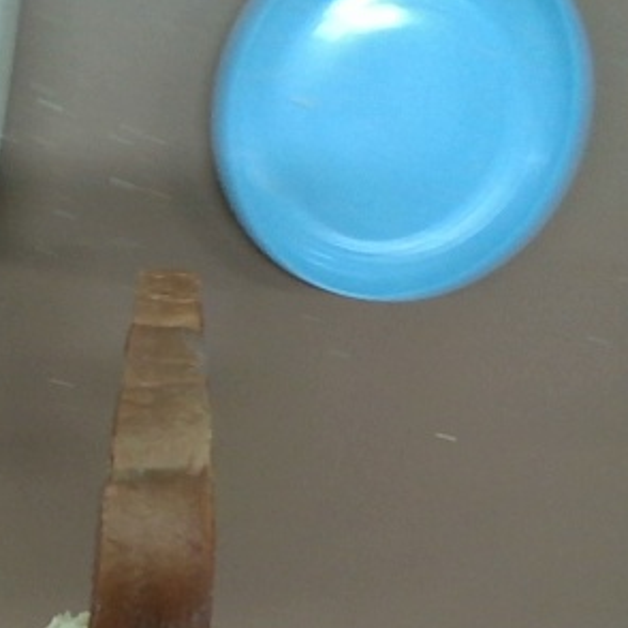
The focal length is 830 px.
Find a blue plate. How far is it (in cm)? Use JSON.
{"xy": [402, 97], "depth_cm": 45.4}
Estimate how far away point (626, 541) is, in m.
0.61
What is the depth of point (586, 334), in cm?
53.3
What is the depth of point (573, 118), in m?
0.45
